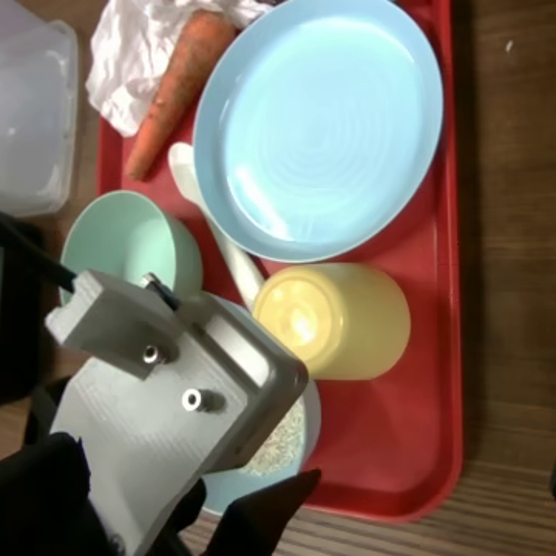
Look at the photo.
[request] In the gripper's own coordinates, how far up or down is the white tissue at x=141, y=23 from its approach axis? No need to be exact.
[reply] Up: 90 mm.
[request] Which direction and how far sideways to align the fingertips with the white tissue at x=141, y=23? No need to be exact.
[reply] Left: 143 mm.
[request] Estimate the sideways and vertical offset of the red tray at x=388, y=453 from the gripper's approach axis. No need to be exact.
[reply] Right: 44 mm and down: 158 mm.
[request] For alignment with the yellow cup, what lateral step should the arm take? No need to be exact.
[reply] Right: 6 mm.
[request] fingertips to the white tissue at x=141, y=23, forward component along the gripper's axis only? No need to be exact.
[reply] 374 mm.
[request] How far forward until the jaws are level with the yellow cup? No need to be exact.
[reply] 144 mm.
